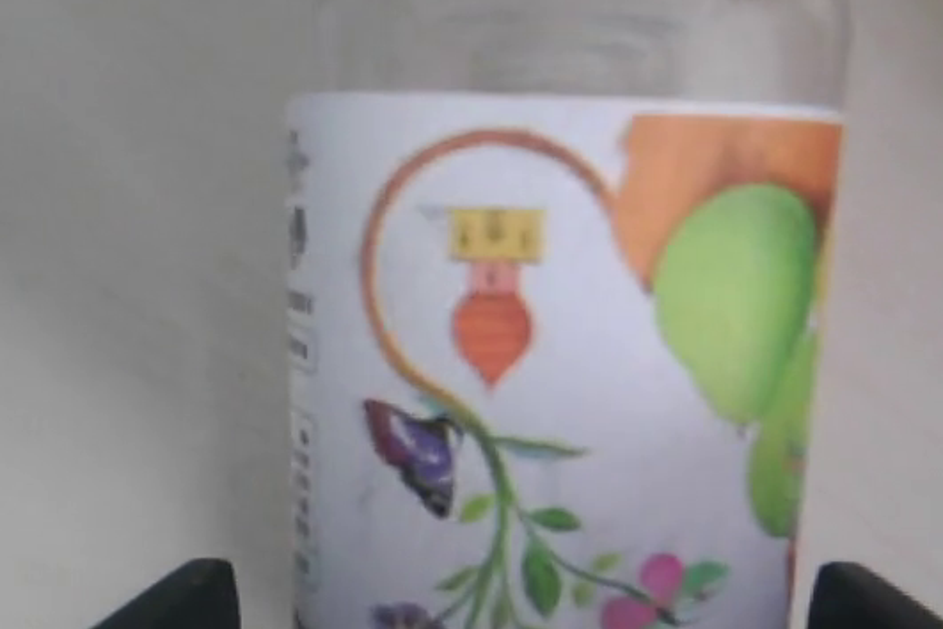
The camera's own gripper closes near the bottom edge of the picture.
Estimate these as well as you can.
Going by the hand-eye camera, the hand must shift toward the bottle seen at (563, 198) up.
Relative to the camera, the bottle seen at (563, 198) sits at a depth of 3 in.
